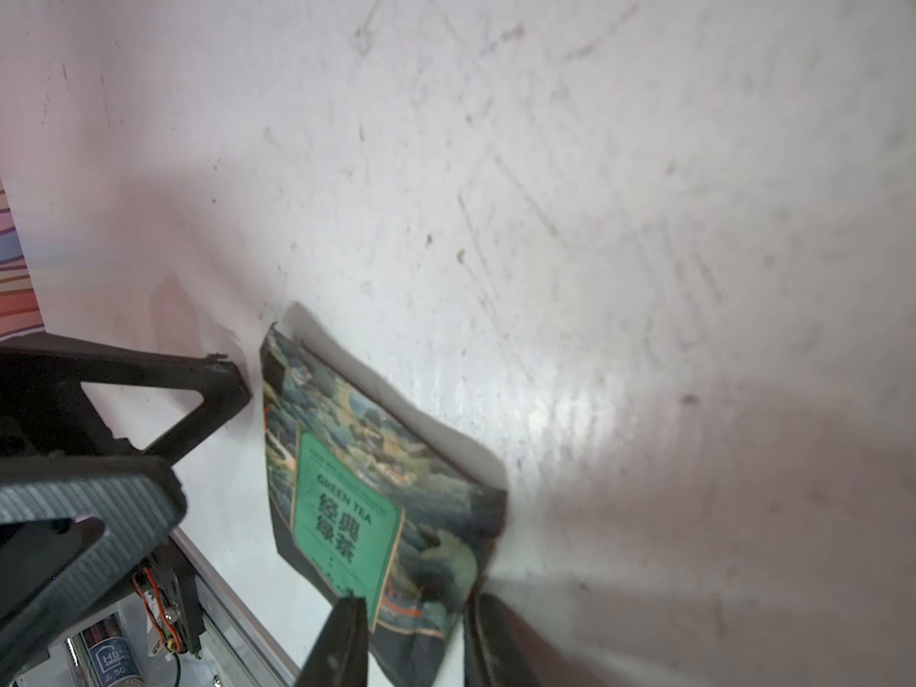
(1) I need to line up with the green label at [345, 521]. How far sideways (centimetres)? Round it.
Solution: 2 cm left
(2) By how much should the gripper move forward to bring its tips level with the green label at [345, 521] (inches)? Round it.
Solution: 1 in
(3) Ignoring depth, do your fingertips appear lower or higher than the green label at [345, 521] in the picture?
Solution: lower
